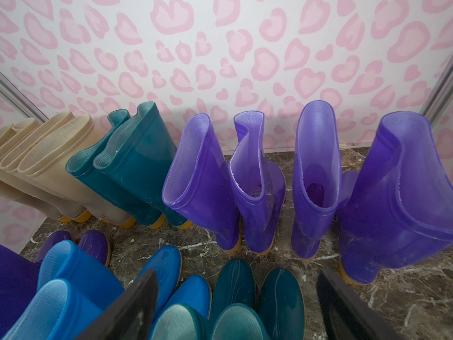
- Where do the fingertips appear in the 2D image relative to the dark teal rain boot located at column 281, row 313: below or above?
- Above.
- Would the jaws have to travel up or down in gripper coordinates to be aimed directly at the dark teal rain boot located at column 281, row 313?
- Down.
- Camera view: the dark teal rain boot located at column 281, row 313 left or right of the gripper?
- Right.
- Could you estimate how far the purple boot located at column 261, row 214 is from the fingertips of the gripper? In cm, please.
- Approximately 15.9 centimetres.
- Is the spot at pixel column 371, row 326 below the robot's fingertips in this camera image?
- Yes.
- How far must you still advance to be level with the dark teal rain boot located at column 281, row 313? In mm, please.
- Approximately 127 millimetres.
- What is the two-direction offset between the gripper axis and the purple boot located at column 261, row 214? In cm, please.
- 3.2 centimetres right, 7.2 centimetres down.
